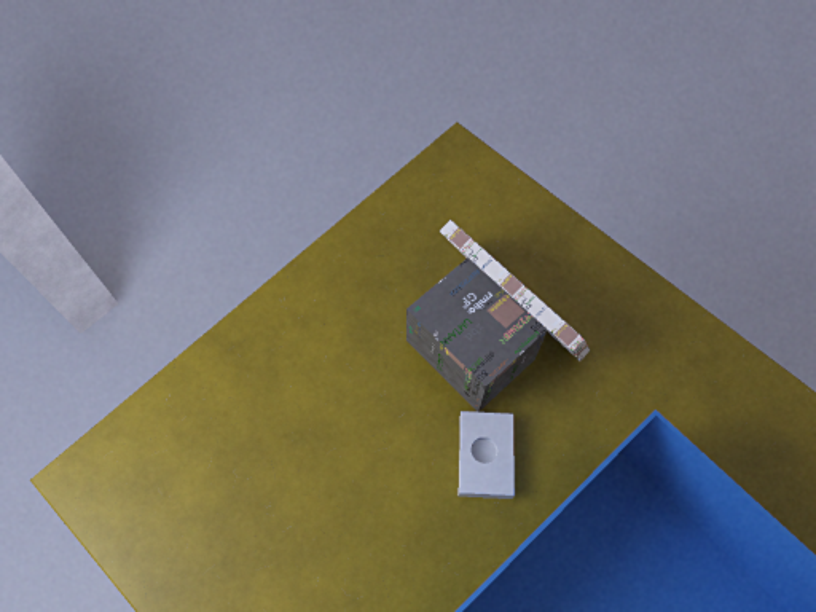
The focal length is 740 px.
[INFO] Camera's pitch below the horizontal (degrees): 64
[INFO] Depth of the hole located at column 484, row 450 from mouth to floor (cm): 1
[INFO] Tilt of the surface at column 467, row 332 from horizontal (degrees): 0
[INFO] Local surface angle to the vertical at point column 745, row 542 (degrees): 0
